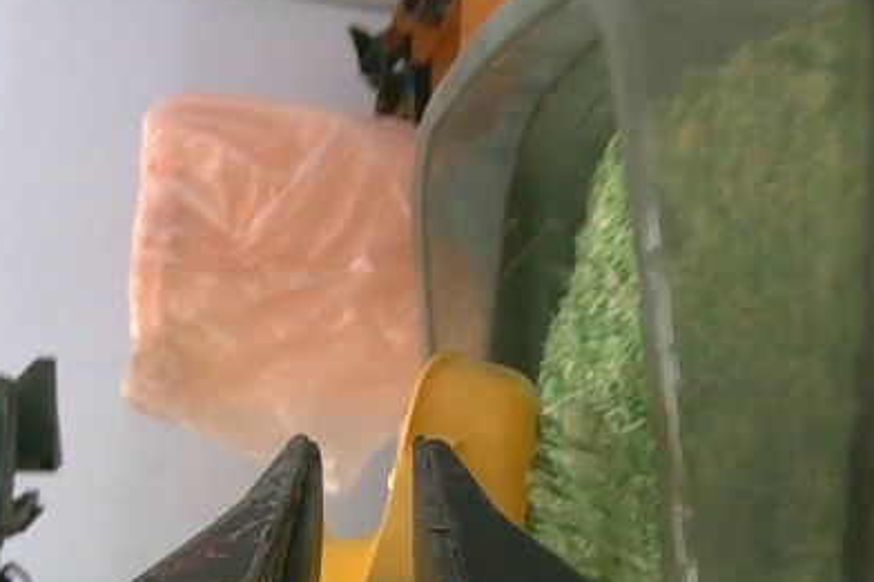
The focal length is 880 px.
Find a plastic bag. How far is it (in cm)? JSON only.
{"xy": [275, 264], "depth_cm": 54.9}
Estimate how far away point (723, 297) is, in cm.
17.7
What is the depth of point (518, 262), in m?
0.411
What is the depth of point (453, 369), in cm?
22.2
